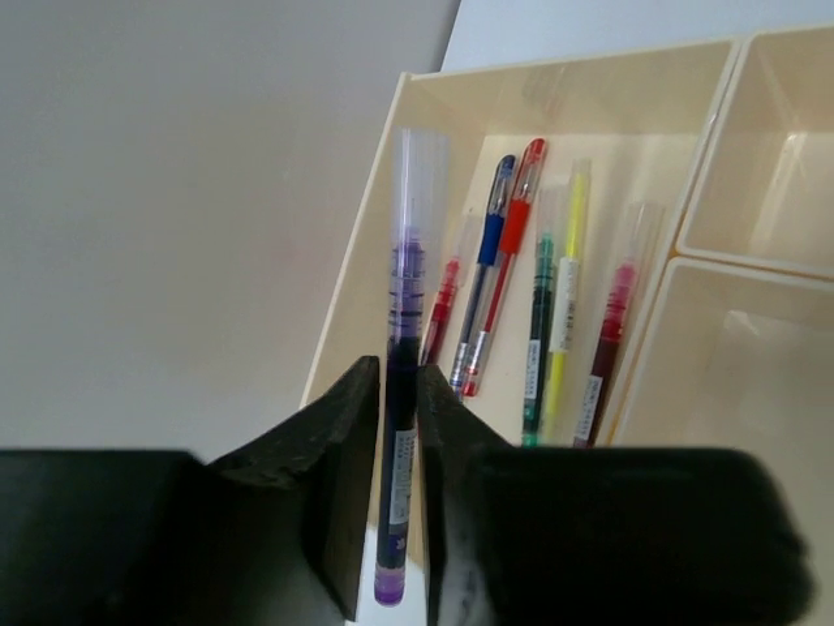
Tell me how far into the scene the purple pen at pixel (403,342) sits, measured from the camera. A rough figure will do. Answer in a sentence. Relative to the camera, the purple pen at pixel (403,342) sits at a depth of 13 cm.
